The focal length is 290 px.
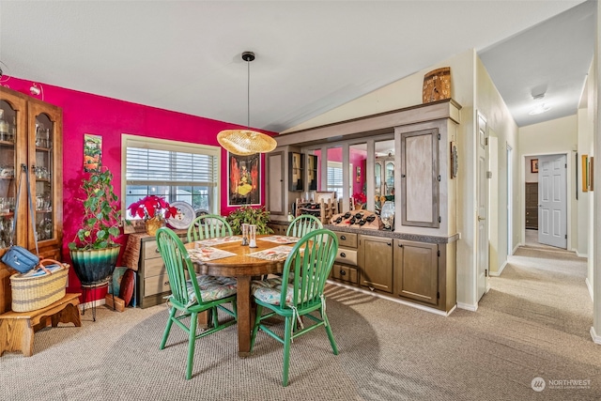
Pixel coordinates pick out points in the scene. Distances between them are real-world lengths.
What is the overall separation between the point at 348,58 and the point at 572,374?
124 inches

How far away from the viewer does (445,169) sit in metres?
2.97

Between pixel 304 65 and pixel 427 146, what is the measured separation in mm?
1553

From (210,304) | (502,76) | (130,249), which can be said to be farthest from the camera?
(502,76)

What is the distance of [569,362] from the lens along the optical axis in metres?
2.15

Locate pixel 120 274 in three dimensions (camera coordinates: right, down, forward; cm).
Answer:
(-203, 84, 329)

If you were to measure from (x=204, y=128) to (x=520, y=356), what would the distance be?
4283mm

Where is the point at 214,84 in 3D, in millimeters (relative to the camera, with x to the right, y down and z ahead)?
(-968, -1301, 3287)

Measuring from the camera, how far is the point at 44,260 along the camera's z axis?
98.7 inches

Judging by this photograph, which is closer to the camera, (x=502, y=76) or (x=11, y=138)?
(x=11, y=138)

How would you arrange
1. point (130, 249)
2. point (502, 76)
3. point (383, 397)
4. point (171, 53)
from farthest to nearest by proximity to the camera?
1. point (502, 76)
2. point (130, 249)
3. point (171, 53)
4. point (383, 397)

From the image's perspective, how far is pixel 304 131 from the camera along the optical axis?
432 centimetres

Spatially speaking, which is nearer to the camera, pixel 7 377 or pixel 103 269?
pixel 7 377

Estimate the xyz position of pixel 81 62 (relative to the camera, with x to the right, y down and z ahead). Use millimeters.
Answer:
(-1952, -1229, 2598)

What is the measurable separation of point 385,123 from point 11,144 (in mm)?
3547

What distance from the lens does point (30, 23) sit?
2.09 metres

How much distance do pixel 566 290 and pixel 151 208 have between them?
521cm

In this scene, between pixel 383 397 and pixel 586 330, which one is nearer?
pixel 383 397

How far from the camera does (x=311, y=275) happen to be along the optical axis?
6.69ft

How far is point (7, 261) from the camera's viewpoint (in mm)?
2264

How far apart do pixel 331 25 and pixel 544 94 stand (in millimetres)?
4178

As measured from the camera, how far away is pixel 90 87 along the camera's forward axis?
305cm

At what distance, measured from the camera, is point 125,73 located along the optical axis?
285cm
